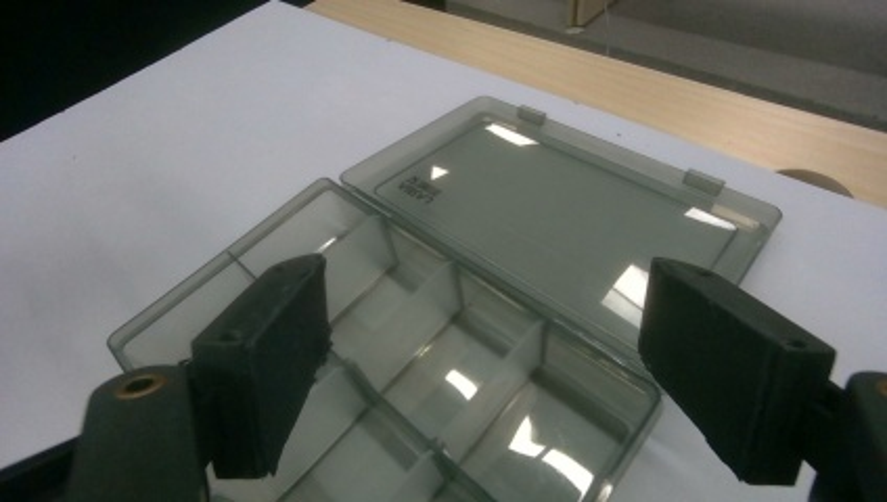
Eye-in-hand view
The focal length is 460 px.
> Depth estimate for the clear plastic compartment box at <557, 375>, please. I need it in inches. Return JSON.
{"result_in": 8.0}
